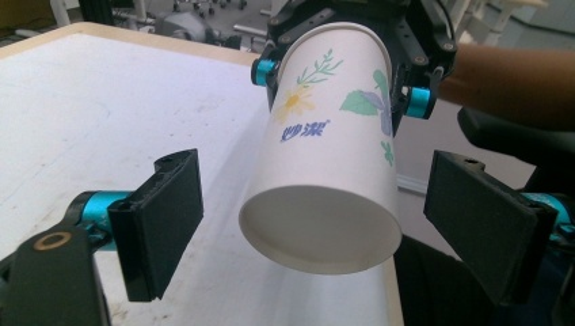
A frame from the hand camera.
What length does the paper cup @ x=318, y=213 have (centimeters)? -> It comes to about 10.9 cm.
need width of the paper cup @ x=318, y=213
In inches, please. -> Close to 1.9 in.
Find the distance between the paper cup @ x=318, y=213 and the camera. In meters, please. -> It's roughly 0.094 m from the lens.
